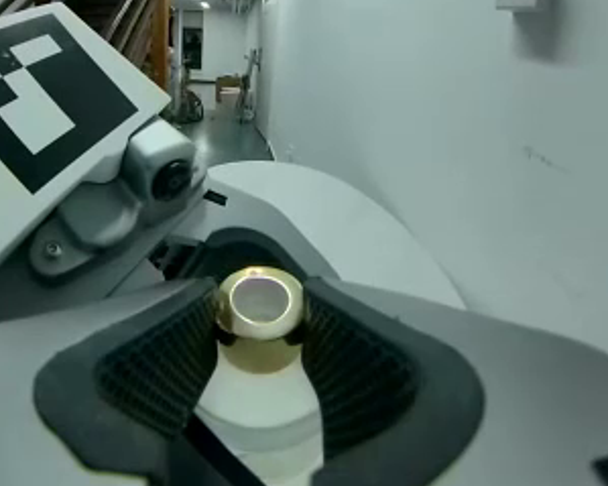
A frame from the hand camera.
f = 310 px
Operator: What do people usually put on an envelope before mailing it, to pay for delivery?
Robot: A postage stamp
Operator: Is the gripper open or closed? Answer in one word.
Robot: Closed
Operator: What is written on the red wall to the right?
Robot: The wall is white, not red, with no writing visible.
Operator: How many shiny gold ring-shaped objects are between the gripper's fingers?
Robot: Just one
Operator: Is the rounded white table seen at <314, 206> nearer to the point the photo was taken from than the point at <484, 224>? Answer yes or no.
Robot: no
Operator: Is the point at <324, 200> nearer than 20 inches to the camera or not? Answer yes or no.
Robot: no
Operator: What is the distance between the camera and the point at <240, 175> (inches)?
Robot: 39.6 inches
